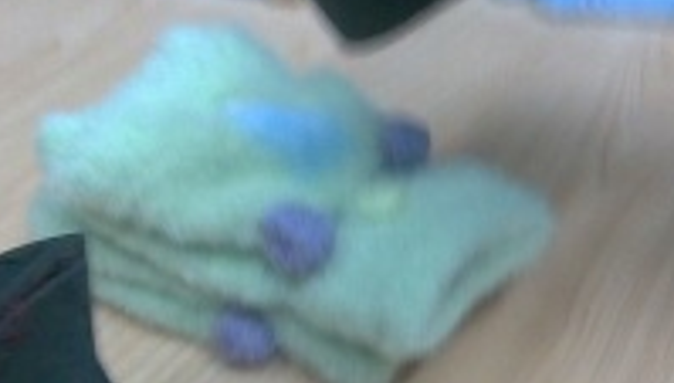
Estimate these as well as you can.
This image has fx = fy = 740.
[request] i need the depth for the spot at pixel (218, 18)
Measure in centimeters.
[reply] Approx. 32.7 centimeters
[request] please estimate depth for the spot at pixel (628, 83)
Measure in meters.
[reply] Approx. 0.279 meters
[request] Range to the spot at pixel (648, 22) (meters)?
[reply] Approx. 0.319 meters
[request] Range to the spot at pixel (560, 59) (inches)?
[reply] Approx. 11.6 inches
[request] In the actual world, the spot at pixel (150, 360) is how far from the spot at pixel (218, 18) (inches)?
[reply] Approx. 7.5 inches
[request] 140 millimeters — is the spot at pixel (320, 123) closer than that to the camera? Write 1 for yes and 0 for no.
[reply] 0
